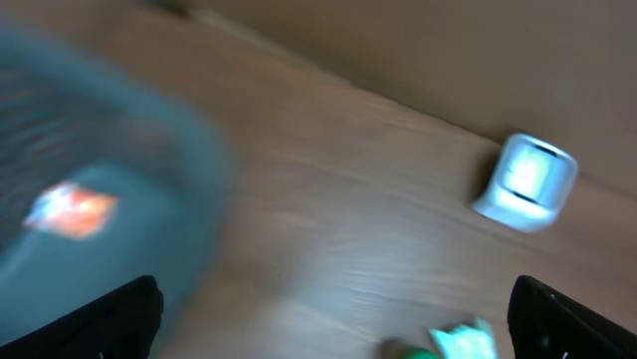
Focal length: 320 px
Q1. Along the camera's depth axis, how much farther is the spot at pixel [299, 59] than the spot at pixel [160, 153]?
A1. 9.7 cm

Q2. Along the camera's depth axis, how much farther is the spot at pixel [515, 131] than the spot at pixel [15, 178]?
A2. 17.2 cm

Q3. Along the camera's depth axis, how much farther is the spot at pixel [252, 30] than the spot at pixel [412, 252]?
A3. 9.0 cm

